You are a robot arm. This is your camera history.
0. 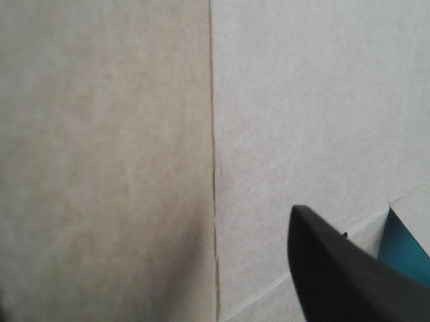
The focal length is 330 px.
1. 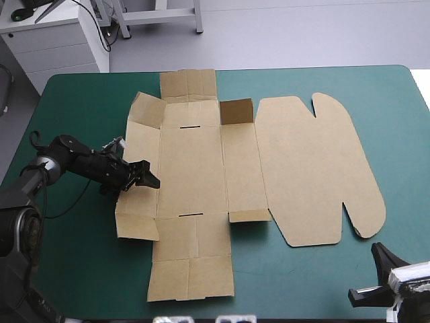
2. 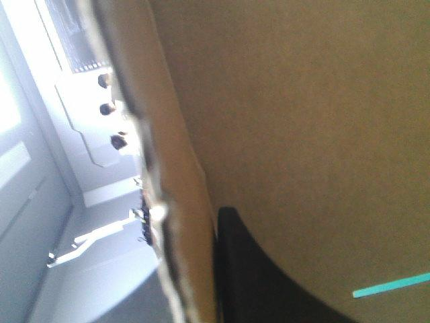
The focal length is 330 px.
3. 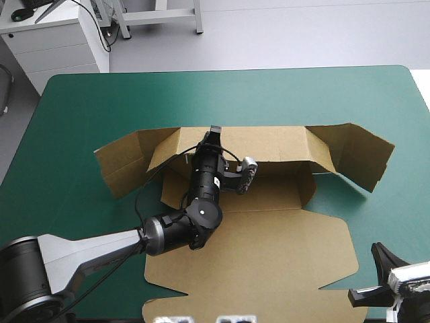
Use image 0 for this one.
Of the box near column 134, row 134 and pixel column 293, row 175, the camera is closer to the box near column 134, row 134.
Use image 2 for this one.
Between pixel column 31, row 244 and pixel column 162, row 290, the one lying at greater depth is pixel column 31, row 244.
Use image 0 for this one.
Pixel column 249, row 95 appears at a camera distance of 15.8 centimetres.
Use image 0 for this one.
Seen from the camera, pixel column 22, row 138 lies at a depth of 10.1 centimetres.
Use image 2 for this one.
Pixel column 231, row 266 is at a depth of 8.0 centimetres.
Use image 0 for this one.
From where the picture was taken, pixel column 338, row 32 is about 19.1 centimetres away.
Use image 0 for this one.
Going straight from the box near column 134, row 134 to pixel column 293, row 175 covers 10.8 centimetres.
